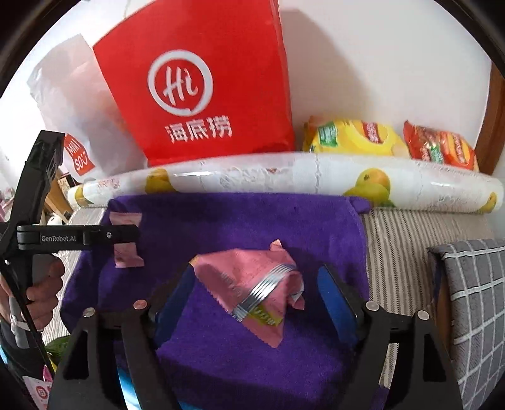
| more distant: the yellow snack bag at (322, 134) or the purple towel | yellow snack bag |
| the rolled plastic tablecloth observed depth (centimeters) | 16.2 |
